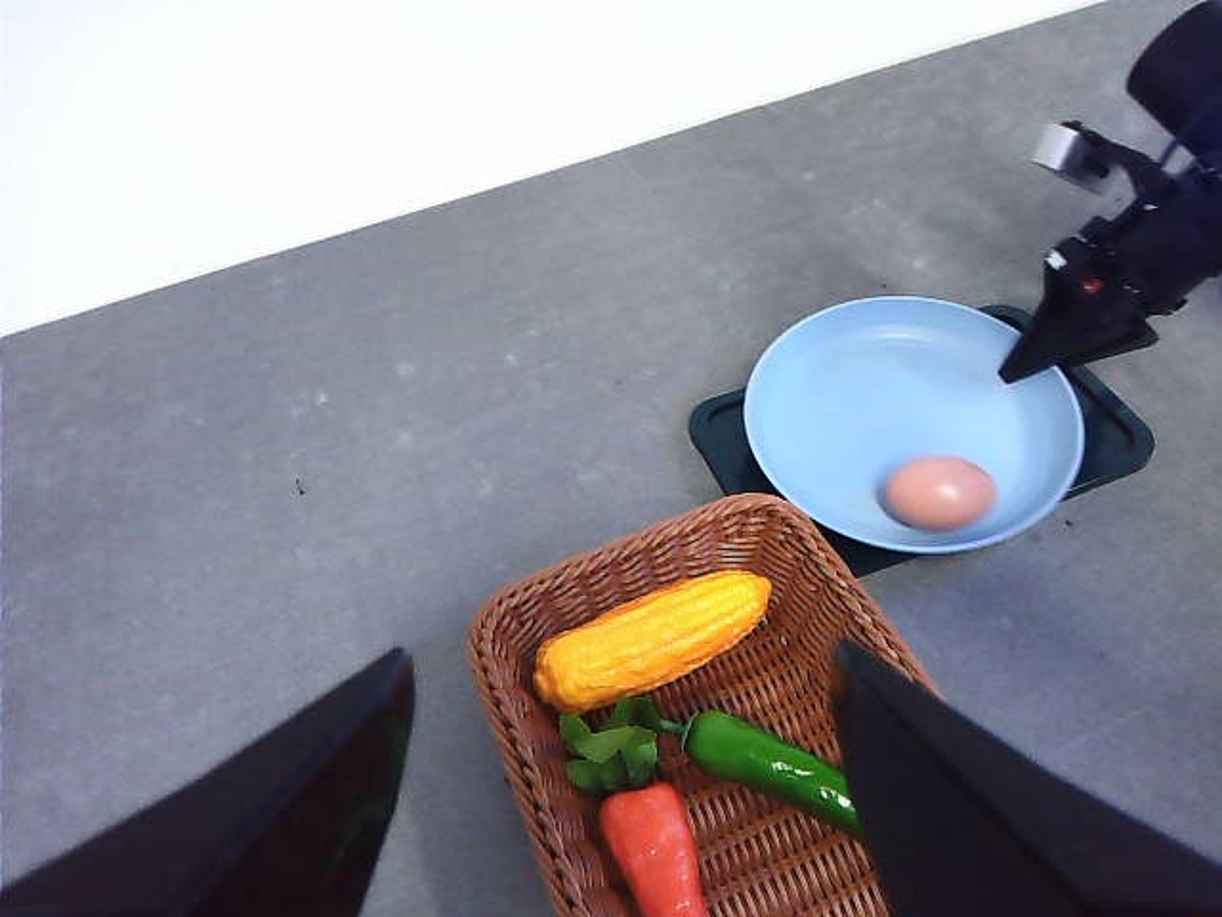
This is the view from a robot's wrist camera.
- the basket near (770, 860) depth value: 42.1 cm
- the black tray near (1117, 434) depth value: 58.5 cm
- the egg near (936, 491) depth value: 52.5 cm
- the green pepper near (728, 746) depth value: 42.2 cm
